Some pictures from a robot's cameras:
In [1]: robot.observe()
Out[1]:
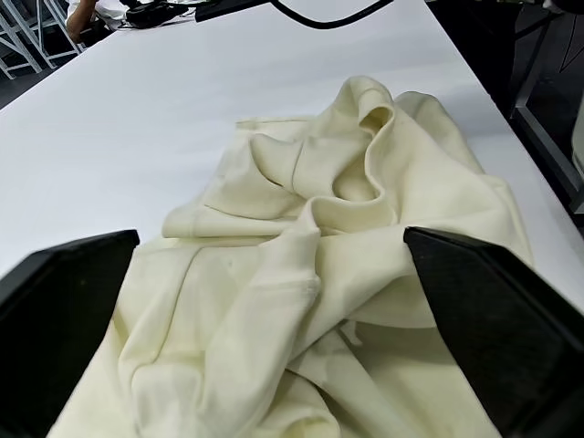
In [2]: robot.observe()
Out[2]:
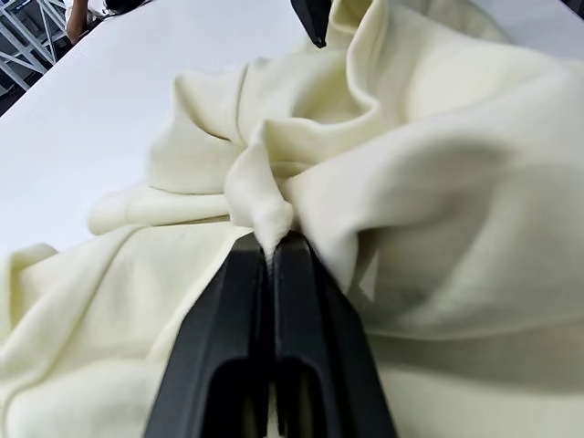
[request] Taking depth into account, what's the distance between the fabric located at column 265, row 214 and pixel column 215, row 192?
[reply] Approximately 0.050 m.
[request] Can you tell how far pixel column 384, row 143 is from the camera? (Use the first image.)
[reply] Approximately 0.146 m.
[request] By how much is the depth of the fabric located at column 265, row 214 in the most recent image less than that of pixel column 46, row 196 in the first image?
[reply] 0.205 m.
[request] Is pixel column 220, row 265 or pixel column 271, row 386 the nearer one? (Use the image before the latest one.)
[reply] Pixel column 271, row 386.
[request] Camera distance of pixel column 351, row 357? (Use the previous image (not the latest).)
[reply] Approximately 0.108 m.
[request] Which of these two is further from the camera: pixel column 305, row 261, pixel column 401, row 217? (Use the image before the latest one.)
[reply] Pixel column 401, row 217.
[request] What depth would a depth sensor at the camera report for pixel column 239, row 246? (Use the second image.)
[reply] Approximately 0.072 m.
